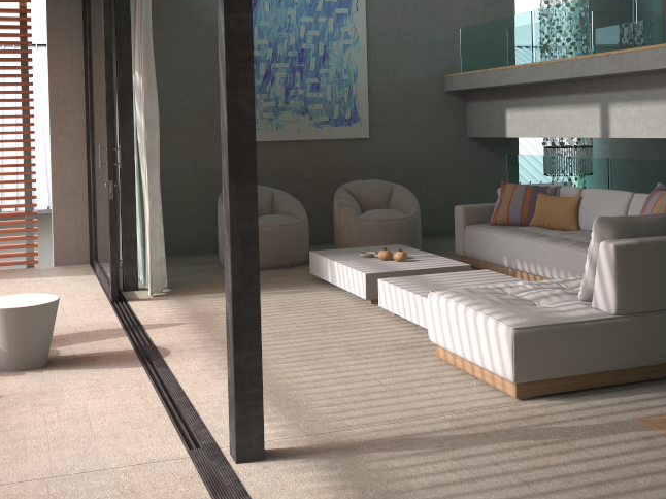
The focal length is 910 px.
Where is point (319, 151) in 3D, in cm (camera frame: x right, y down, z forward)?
(-16, -114, 1054)

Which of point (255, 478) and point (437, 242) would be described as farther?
point (437, 242)

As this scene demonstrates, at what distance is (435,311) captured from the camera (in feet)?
17.4

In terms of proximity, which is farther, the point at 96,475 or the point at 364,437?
the point at 364,437

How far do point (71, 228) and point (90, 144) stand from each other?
41.6 inches

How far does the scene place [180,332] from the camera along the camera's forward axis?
20.8 feet

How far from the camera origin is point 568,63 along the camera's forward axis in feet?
27.6

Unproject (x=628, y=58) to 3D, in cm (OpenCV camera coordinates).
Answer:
(251, -162, 757)

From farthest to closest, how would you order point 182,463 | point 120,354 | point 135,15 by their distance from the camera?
point 135,15 > point 120,354 > point 182,463

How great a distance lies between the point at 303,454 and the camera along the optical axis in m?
3.98

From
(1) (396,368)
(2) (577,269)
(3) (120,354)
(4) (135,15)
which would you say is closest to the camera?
(1) (396,368)

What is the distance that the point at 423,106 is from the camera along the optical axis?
429 inches

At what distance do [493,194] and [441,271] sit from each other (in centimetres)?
435

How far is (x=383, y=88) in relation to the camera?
10.7 m

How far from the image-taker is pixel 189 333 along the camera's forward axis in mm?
6315

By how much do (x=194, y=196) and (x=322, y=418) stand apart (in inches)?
238

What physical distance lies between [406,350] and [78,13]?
5.85 m

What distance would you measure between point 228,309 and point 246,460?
620 millimetres

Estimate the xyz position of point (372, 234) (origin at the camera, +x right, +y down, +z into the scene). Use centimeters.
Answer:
(40, -16, 922)

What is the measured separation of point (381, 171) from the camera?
10.8 meters

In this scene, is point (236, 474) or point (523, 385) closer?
point (236, 474)

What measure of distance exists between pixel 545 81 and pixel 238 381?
6.24 metres

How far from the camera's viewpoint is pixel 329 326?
640 centimetres
